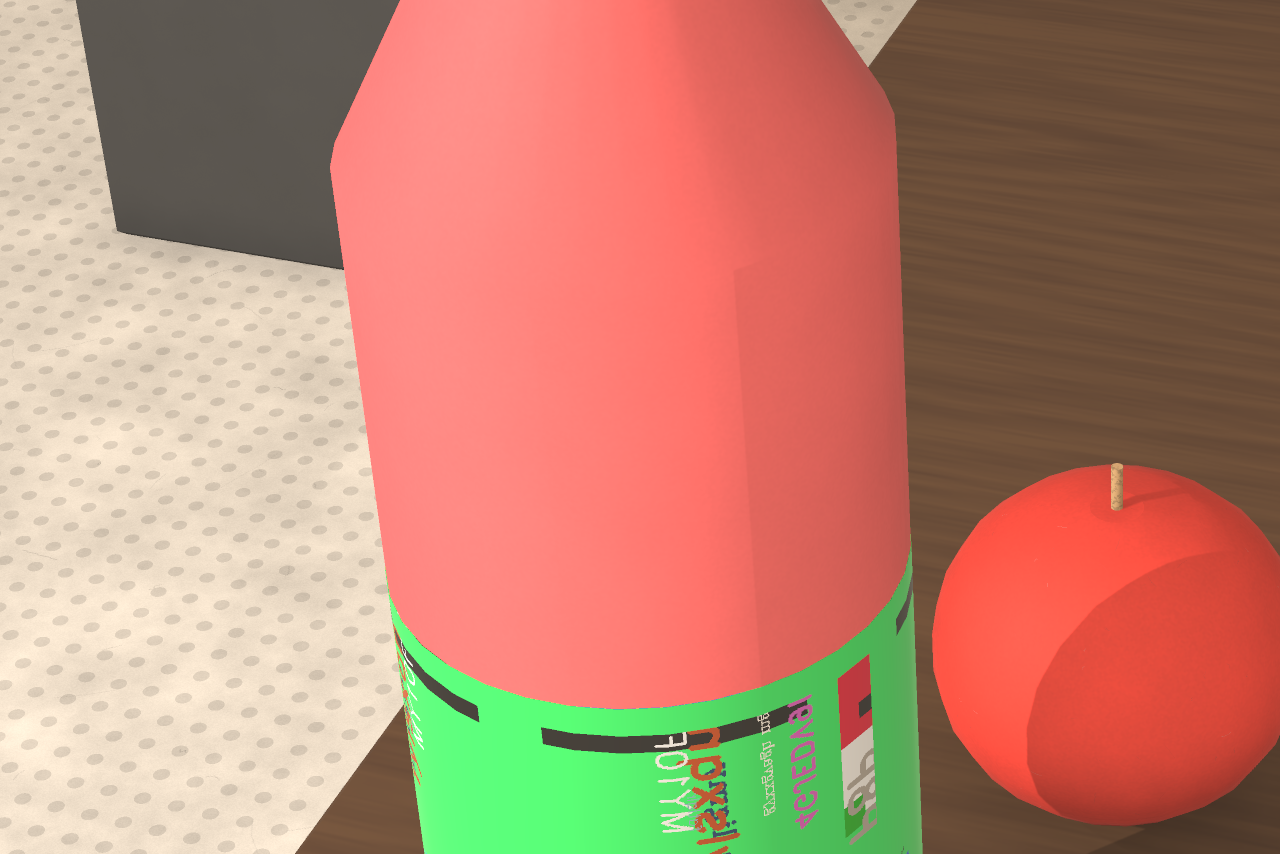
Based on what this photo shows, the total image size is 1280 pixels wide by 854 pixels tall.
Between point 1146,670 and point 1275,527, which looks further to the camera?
point 1275,527

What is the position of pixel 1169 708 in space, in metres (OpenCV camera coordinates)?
(0.107, 0.057, 0.724)

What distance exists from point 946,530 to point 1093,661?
0.139 metres

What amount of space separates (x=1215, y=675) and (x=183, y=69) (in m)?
1.540

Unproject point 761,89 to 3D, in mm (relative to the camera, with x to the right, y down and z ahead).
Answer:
(18, -49, 525)

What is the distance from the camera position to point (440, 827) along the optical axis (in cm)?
60.6

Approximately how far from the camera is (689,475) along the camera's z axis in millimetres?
540

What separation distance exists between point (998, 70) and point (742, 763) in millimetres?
506

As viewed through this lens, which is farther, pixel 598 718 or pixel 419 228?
pixel 598 718

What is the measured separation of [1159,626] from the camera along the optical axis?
0.723 m

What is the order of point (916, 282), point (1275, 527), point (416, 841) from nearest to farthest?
point (416, 841) < point (1275, 527) < point (916, 282)

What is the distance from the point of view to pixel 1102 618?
72.4cm

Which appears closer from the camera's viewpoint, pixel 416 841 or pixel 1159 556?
pixel 1159 556

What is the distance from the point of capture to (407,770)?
800 millimetres

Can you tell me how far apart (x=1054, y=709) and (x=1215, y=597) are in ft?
0.131

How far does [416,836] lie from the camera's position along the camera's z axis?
78.1cm

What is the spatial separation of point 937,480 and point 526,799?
1.027ft

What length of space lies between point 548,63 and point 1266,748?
0.970 ft

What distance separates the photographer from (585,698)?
564 mm

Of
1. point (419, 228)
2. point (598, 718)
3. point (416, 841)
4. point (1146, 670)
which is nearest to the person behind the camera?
point (419, 228)

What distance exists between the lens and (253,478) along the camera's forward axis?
205.1 centimetres

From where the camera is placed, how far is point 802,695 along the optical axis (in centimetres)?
57.2

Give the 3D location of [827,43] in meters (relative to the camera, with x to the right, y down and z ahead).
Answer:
(0.028, -0.058, 0.541)
